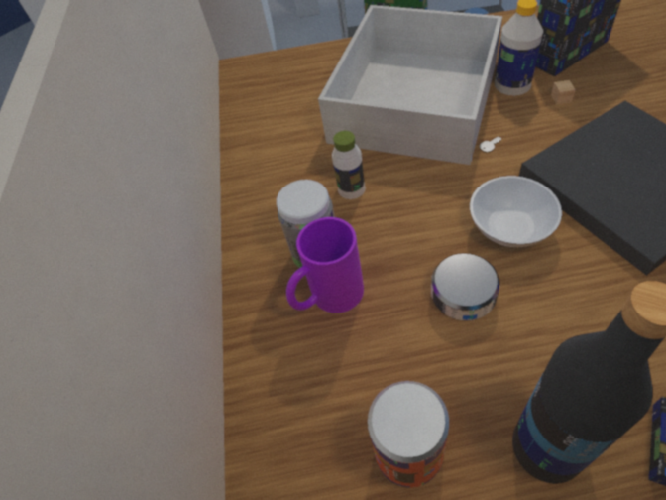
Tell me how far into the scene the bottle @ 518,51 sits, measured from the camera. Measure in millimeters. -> ~793 mm.
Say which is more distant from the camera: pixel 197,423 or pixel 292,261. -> Pixel 292,261.
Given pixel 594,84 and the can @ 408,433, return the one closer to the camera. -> The can @ 408,433.
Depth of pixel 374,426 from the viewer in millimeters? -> ~446 mm.
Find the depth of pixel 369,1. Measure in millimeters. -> ~1586 mm.
